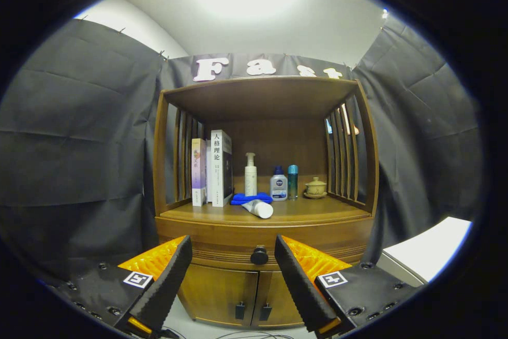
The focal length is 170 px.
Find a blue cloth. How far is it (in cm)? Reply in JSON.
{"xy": [239, 199], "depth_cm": 52.9}
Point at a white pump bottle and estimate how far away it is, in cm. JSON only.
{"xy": [250, 168], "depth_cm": 58.5}
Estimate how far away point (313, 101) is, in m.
0.465
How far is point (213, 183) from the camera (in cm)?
50.2
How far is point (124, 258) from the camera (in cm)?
64.5
